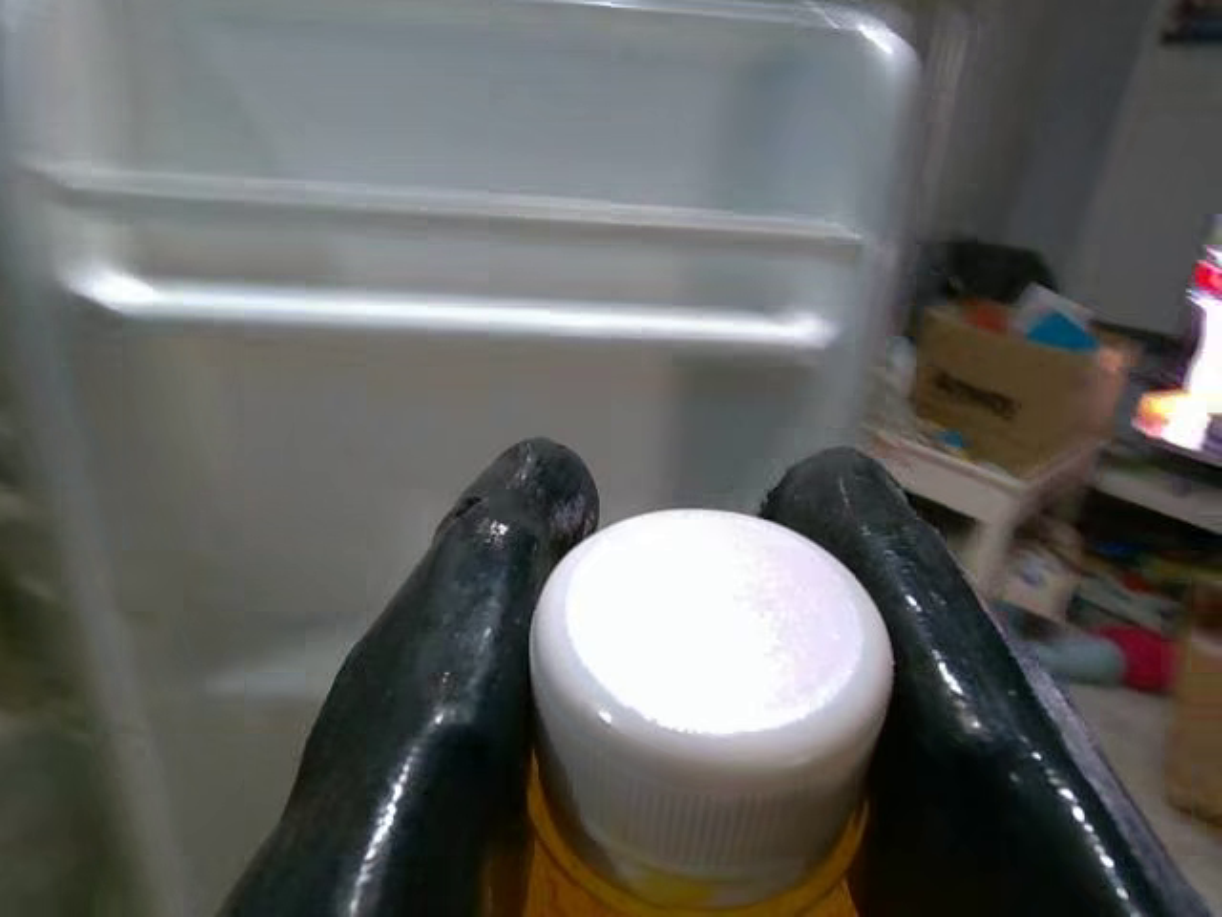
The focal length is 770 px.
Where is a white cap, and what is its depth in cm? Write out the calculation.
Location: (711, 654)
Opposite edges: (669, 875), (738, 515)
Apparent span = √((738 − 669)² + (875 − 515)²) = 367 px
Actual span ≈ 3.0 cm
Distance = focal length × actual span ÷ apparent span = 770 × 3.0 ÷ 367 = 6.3 cm
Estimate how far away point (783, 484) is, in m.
0.091
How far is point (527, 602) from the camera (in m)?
0.067
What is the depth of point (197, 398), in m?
0.359
